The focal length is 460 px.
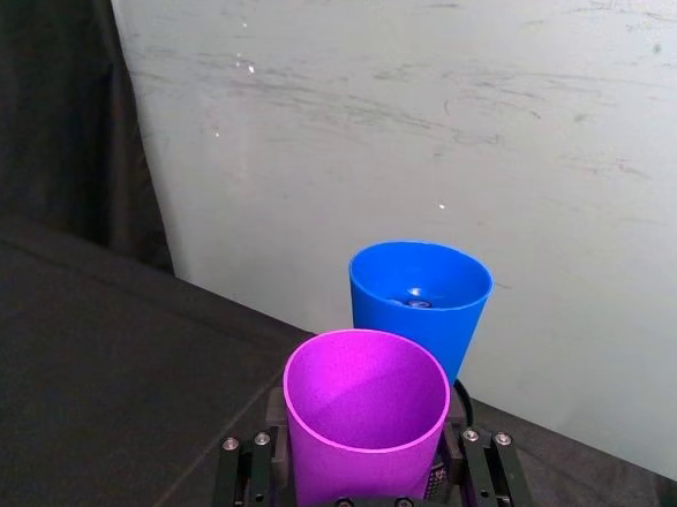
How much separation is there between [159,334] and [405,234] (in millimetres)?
363

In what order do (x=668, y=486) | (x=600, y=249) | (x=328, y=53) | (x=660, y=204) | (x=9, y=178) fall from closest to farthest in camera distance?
(x=668, y=486), (x=660, y=204), (x=600, y=249), (x=328, y=53), (x=9, y=178)

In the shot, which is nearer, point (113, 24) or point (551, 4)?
point (551, 4)

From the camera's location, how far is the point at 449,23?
0.50 metres

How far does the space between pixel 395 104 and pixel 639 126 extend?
0.27 metres

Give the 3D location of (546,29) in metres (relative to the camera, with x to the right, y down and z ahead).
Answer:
(0.208, -0.226, 0.457)

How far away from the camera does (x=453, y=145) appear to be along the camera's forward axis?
557mm

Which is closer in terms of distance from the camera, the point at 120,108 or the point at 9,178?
the point at 9,178

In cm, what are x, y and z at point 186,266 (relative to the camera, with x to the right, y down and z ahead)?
(-32.9, 2.9, 97.4)

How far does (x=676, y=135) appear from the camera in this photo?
43.9 cm

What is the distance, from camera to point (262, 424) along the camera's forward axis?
337 millimetres

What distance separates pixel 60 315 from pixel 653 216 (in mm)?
612

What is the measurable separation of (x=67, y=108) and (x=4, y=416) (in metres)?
0.54

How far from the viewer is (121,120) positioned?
773mm

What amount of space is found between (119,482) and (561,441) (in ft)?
1.02

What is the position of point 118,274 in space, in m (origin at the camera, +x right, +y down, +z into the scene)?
(-0.248, 0.024, 0.504)

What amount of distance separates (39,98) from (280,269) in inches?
18.07

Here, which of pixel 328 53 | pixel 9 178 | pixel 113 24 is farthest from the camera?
pixel 113 24

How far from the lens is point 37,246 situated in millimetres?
550

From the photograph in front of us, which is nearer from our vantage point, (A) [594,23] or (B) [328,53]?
(A) [594,23]

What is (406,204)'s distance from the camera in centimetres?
62.8

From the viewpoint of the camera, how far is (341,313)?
787mm

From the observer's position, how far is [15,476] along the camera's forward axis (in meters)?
0.29
